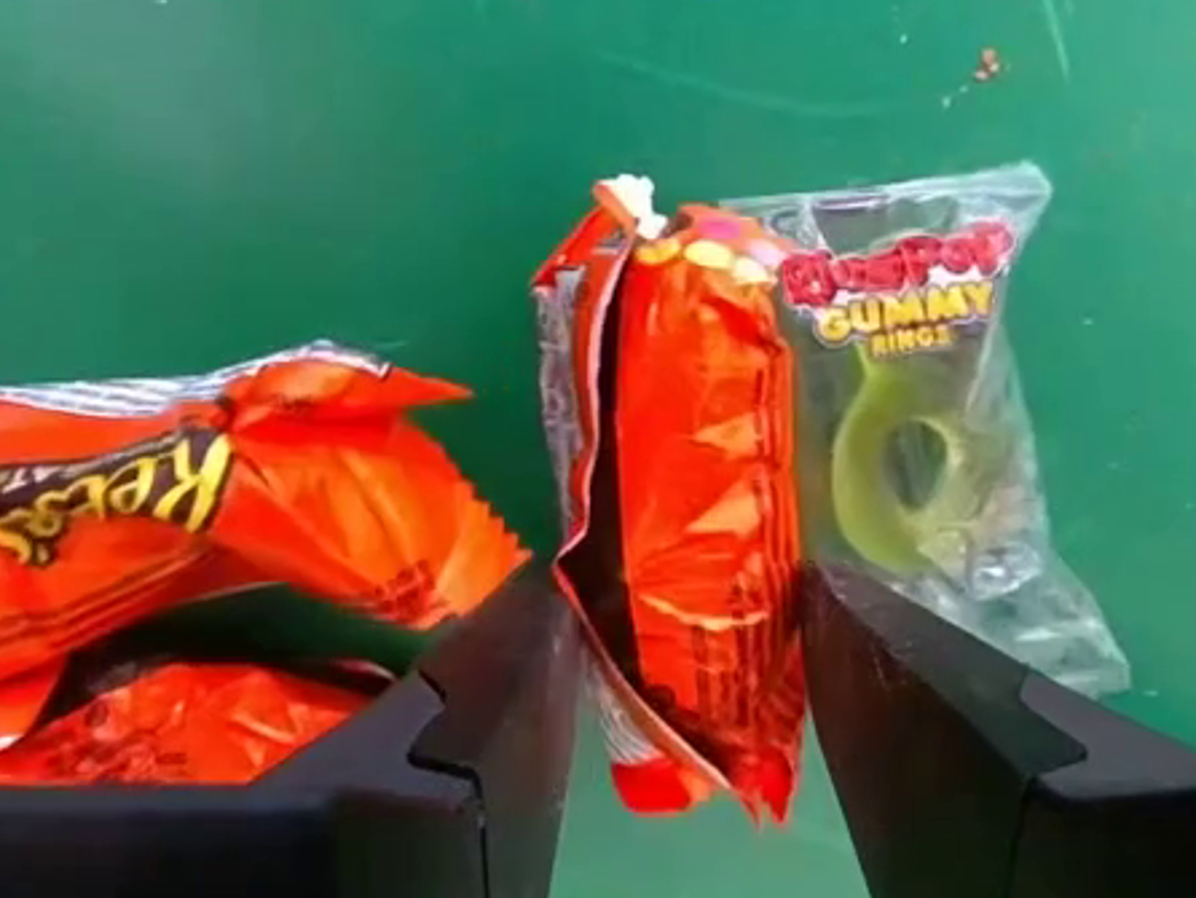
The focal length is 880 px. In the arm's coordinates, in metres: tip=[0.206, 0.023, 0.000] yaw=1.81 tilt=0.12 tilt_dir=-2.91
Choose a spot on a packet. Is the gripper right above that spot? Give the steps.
Packet: at (33, 507)
Going straight down, the gripper lands at: (714, 608)
Offset right in the image ≈ -0.075 m
Offset up in the image ≈ 0.016 m
Image right, in the arm's axes = (cos(yaw), sin(yaw)) = (cos(1.81), sin(1.81)) = (-0.237, 0.972)
Image up, in the arm's axes = (-sin(yaw), cos(yaw)) = (-0.972, -0.237)
Move = offset right × image right + offset up × image up = -0.075 × (-0.237, 0.972) + 0.016 × (-0.972, -0.237) = (0.002, -0.077) m
Target = tip + move = (0.206, 0.023) + (0.002, -0.077) = (0.208, -0.054) m
Length of the move = √(0.002² + (-0.077)²) = 0.077 m
Lined up (within 0.02 m)? 0.077 ≥ 0.02, so no
